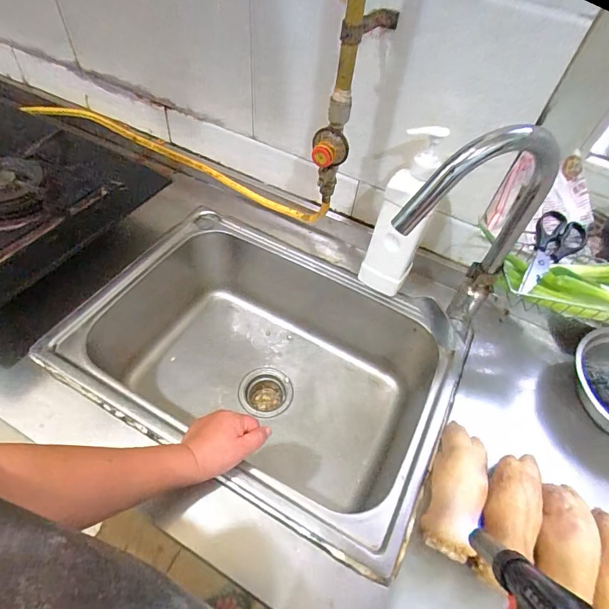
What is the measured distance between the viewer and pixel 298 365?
0.858m

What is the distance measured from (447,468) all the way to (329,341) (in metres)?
0.412

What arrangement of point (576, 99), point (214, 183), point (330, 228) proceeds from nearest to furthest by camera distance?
point (576, 99) → point (330, 228) → point (214, 183)

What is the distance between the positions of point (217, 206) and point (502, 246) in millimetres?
591

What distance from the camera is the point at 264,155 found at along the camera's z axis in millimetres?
779

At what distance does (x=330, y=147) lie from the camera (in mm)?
570

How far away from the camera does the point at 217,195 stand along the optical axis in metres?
0.878

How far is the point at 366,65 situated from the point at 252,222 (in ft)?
1.241

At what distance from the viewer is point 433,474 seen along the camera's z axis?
0.528 meters

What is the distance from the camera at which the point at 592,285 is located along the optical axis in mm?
544

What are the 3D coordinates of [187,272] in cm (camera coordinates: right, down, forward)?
(-26.4, -7.2, 88.7)

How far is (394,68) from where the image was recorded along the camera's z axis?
0.570 meters

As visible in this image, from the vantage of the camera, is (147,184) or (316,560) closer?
(316,560)

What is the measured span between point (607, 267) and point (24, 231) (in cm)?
87.5

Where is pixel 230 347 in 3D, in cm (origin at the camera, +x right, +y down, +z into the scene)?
(-16.2, 9.5, 86.0)

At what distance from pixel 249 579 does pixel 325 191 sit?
560 mm

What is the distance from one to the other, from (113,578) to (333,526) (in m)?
0.333

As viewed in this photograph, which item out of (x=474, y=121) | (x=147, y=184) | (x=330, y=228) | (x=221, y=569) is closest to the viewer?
(x=221, y=569)

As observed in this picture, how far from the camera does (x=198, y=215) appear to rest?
80.5 cm

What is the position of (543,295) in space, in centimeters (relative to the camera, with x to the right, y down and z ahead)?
(32.7, -1.3, 53.4)

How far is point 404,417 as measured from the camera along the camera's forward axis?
0.767 m

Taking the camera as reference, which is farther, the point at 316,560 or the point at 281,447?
the point at 281,447

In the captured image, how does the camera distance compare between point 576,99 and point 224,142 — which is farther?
point 224,142
